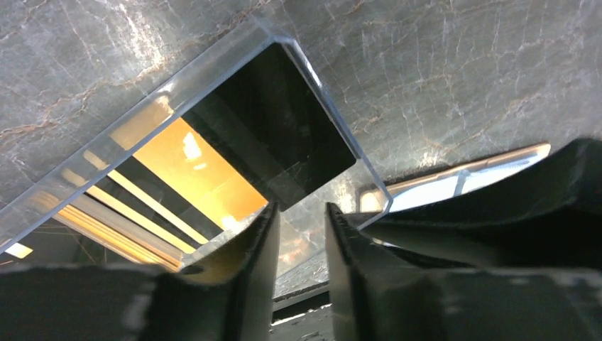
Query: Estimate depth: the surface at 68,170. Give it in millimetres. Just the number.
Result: 153
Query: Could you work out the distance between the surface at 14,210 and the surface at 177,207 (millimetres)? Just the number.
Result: 76
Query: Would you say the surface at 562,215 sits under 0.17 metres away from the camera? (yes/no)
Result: Yes.
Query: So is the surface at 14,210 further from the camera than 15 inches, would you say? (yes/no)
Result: No.
